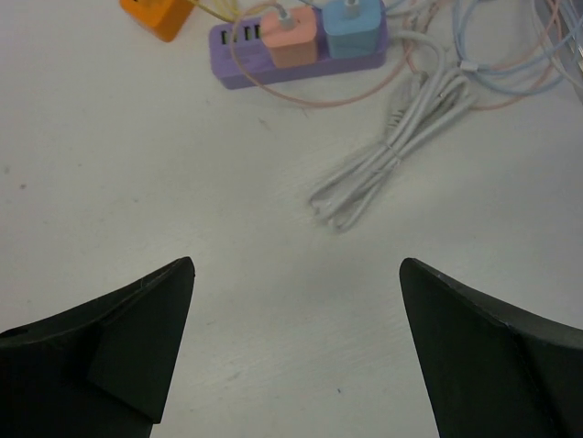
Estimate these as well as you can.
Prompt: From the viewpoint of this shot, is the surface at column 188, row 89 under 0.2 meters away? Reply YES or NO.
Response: NO

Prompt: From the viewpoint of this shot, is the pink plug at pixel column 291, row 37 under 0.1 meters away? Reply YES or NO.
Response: NO

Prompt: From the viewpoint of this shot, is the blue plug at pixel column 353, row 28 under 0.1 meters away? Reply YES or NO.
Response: NO

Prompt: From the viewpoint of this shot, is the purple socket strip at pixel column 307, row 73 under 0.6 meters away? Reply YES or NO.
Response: YES

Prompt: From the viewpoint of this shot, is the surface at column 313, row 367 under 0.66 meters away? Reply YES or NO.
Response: YES

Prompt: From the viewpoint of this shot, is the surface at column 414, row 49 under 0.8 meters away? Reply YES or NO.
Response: YES

